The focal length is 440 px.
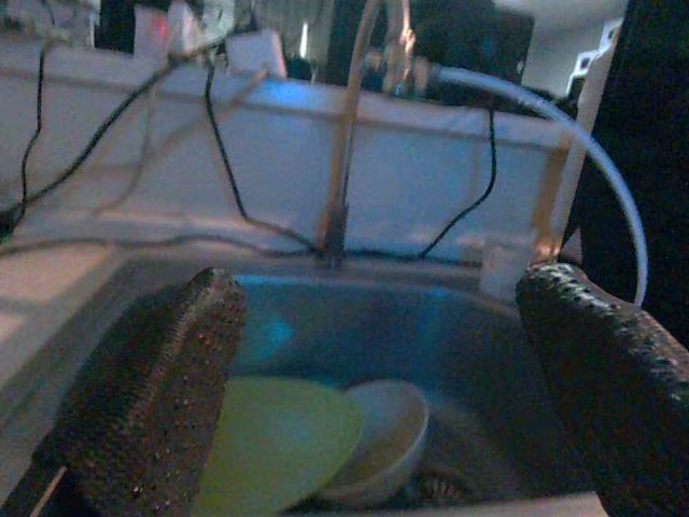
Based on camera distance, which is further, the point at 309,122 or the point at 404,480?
the point at 309,122

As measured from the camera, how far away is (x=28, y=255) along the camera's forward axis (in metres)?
0.488

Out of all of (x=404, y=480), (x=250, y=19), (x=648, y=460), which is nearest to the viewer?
(x=648, y=460)

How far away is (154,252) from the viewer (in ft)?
1.776

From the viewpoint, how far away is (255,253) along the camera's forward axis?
0.582 m

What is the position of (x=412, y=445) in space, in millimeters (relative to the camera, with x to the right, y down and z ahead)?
(61, 177, 408)

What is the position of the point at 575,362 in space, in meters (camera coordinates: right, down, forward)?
(0.041, 0.019, 0.077)

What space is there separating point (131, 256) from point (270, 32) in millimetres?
310

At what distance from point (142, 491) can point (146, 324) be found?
0.027 meters

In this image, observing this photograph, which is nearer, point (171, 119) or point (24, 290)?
point (24, 290)

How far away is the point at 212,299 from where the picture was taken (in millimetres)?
85

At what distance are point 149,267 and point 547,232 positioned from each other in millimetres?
556

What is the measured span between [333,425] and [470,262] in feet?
1.065

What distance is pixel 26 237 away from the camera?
528 millimetres

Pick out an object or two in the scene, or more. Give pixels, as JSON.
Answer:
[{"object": "pale back wall", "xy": [409, 182]}]

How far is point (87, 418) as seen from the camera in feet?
0.190

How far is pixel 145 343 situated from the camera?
2.79 inches

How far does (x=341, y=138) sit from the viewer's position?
551 millimetres
